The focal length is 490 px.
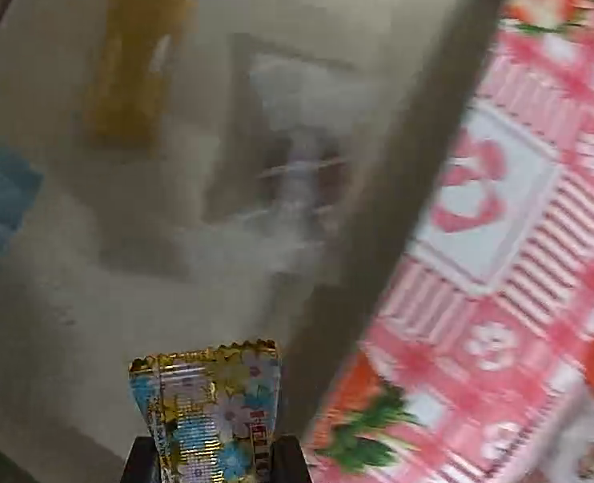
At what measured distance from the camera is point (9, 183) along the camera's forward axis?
14.3cm

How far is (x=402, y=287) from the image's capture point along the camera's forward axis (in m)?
0.188

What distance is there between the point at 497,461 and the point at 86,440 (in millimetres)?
179

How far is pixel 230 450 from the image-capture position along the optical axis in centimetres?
11.5

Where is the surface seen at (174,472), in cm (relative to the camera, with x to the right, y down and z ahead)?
(-3.0, 5.8, 11.3)

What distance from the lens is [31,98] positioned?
211 millimetres

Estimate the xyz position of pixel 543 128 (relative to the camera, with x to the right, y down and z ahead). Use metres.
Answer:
(0.103, -0.050, 0.185)

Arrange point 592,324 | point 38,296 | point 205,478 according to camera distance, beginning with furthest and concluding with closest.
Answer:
point 38,296 → point 592,324 → point 205,478

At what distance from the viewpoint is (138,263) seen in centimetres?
19.6

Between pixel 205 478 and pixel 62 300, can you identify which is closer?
pixel 205 478

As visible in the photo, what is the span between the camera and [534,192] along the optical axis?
7.20 inches

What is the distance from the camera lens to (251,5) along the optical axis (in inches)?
7.91

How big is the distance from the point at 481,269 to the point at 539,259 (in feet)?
0.083

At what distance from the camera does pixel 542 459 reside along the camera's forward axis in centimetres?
16.7

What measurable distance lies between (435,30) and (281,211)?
0.105 metres

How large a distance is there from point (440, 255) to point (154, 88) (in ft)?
0.428

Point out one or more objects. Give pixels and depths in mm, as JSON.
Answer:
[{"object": "flowered candy", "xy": [215, 441], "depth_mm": 114}, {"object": "tablecloth", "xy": [571, 161], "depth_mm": 182}]
